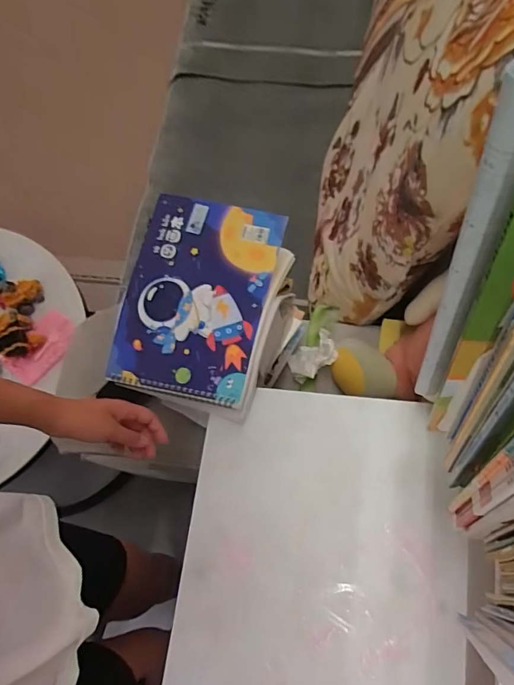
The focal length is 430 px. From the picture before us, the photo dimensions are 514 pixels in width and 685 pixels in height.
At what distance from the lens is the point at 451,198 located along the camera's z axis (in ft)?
1.63

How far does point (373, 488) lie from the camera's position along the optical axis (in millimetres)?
529

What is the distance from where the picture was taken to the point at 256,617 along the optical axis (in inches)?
19.06

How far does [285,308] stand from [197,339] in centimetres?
14.9

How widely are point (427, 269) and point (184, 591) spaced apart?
1.788 ft

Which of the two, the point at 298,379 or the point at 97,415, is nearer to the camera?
the point at 97,415

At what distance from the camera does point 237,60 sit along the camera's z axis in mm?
1315

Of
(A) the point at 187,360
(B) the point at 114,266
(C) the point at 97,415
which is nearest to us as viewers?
(C) the point at 97,415

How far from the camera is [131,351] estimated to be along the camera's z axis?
0.62 metres

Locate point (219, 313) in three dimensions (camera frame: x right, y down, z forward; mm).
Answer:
(-44, -30, 613)

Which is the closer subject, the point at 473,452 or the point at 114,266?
the point at 473,452

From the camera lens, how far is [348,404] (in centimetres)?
58.3

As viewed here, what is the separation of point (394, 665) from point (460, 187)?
1.805 ft

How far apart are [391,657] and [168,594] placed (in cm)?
58.3

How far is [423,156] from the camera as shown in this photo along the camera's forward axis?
0.53 metres

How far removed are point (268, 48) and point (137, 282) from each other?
0.98m

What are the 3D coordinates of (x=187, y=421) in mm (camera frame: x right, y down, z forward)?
(-112, 142, 744)

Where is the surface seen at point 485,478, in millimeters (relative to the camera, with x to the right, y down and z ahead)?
(158, 94, 265)

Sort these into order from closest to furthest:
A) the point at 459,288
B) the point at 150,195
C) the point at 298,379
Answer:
the point at 459,288, the point at 298,379, the point at 150,195

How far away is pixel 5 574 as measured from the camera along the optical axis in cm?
40.8

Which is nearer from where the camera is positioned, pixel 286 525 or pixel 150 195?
pixel 286 525

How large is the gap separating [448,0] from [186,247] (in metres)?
0.43

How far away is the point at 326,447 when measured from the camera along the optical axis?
566 millimetres
